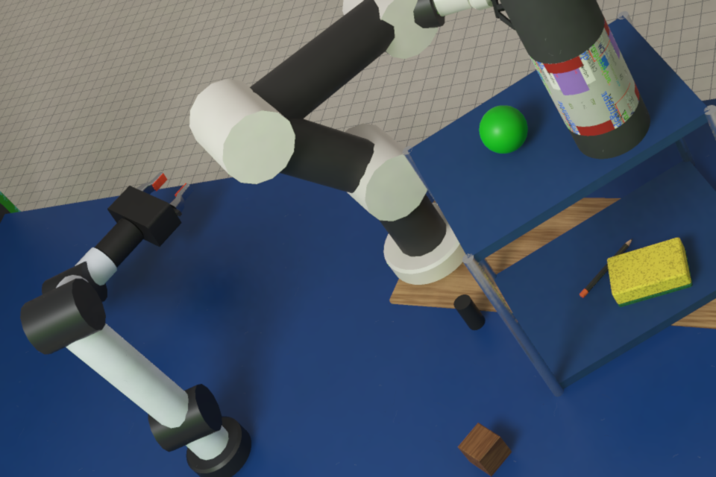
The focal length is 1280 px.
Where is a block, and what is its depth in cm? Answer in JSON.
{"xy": [485, 449], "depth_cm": 158.5}
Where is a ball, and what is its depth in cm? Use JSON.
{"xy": [503, 129], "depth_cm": 148.3}
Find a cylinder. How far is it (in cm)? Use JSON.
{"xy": [469, 312], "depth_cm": 174.1}
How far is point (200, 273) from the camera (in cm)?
212.8
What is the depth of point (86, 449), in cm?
199.1
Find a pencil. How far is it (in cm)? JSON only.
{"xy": [603, 271], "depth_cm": 169.7}
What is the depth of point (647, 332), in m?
1.614
